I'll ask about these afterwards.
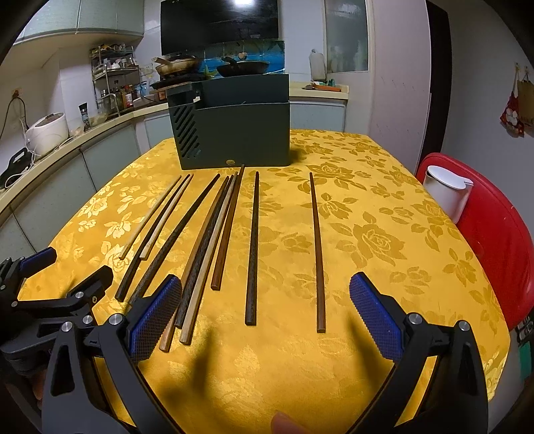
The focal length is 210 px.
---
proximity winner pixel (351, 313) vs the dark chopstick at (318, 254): pixel (351, 313)
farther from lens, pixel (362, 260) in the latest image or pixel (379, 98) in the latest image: pixel (379, 98) in the latest image
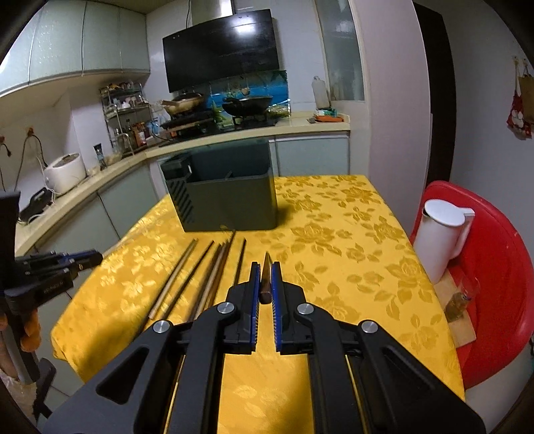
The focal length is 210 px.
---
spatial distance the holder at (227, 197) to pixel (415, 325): 36.9 centimeters
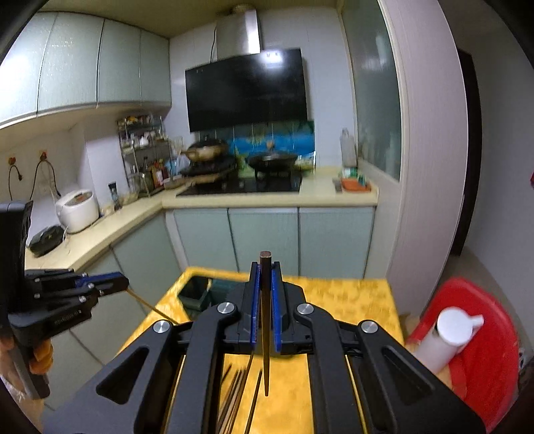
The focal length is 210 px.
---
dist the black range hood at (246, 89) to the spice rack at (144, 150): 87.5 centimeters
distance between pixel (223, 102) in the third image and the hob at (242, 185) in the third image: 62.6 centimeters
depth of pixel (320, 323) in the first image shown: 13.6 centimeters
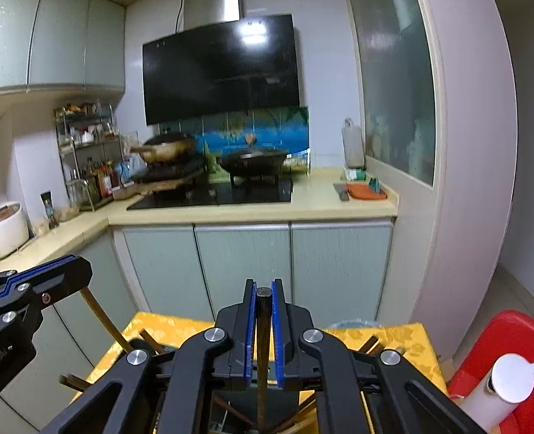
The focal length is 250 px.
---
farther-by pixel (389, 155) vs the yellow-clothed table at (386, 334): 48.5 centimeters
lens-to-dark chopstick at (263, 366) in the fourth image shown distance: 12.7 centimeters
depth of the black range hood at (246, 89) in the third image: 116.6 centimeters
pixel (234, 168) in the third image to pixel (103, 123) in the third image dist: 103.0 centimeters
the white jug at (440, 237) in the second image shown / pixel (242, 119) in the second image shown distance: 125.9 centimeters
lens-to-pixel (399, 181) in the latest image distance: 79.3 centimeters
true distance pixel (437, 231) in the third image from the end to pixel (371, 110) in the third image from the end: 51.0 centimeters
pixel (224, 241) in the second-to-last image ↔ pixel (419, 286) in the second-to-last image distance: 106.9 centimeters
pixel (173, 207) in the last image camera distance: 98.8 centimeters
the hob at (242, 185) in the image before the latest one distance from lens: 120.4 centimeters
